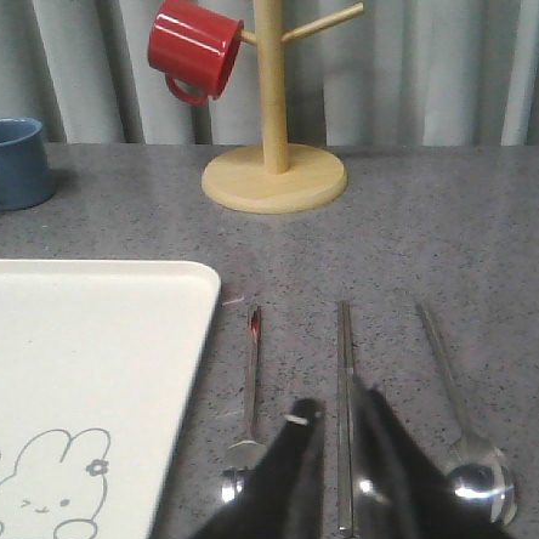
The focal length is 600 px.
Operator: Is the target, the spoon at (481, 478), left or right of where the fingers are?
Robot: right
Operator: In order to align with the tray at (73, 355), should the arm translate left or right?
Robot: left
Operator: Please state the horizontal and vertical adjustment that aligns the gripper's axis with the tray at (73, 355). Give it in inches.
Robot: left: 6.9 inches, then down: 4.6 inches
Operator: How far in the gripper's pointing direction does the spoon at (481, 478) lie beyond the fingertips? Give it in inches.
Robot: 6.4 inches
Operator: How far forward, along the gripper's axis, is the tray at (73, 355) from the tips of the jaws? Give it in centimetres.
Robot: 25.5 centimetres
